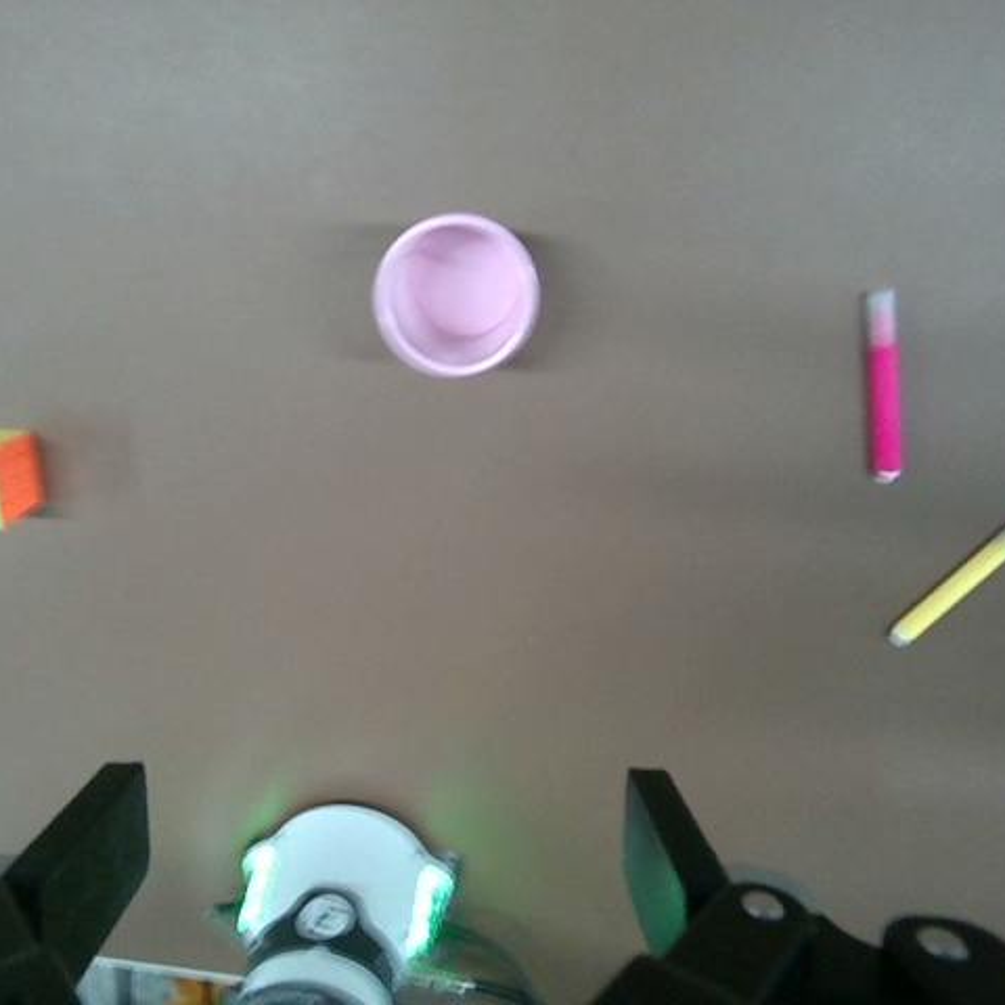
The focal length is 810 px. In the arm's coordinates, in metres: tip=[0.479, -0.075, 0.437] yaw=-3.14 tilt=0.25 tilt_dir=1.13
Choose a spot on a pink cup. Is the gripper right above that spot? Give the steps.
Pink cup: at (457, 281)
Where the gripper would land: (488, 411)
Error right in the image: about -0.020 m
Error up in the image: about 0.090 m
Image right, in the arm's axes = (cos(yaw), sin(yaw)) = (cos(-3.14), sin(-3.14)) = (-1.000, -0.002)
Image up, in the arm's axes = (-sin(yaw), cos(yaw)) = (0.002, -1.000)
Move = error right * image right + error up * image up = -0.020 * (-1.000, -0.002) + 0.090 * (0.002, -1.000) = (0.020, -0.090) m
Goal = tip + move = (0.479, -0.075) + (0.020, -0.090) = (0.499, -0.165) m
Length of the move = sqrt(0.020^2 + (-0.090)^2) = 0.092 m
Lined up (within 0.02 m)? 0.092 >= 0.02, so no
